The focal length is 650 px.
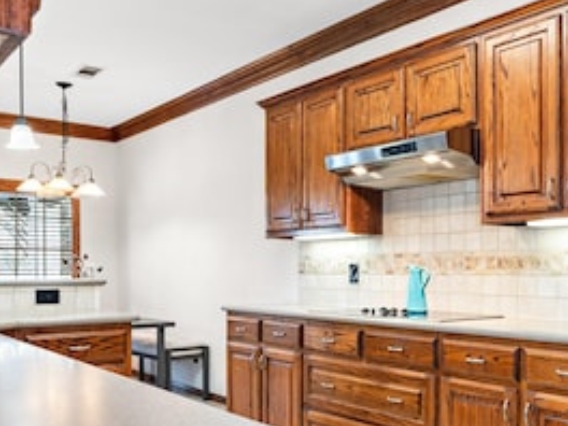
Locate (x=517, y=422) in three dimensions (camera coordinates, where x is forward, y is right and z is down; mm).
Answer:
(2494, 937, 842)

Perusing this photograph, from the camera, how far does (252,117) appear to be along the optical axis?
5.14 metres

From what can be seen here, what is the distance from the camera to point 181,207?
6.05 m

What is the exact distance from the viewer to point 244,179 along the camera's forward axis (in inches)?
205

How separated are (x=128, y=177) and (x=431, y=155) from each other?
458 cm

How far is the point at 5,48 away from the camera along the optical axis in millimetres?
835

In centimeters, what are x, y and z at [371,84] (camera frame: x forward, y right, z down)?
(367, 49, -69)

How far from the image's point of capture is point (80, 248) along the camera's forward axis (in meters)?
7.01

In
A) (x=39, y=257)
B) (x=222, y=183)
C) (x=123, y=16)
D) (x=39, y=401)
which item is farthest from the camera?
(x=39, y=257)

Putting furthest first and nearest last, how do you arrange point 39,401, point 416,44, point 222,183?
point 222,183 → point 416,44 → point 39,401

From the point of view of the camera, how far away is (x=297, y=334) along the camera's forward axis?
12.0 feet

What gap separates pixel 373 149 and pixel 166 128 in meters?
3.39

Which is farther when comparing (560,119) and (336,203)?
(336,203)

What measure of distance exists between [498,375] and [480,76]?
1.40 m

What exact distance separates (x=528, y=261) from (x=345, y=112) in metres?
1.34

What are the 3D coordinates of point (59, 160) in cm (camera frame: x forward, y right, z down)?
(690, -227, -51)

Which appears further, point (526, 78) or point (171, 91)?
point (171, 91)

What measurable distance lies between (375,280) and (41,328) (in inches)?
75.8

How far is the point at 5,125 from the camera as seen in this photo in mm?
6674

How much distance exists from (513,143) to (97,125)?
5.16 m

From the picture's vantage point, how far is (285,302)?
4713 mm

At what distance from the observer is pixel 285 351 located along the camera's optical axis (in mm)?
3726

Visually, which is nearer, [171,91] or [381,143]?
[381,143]
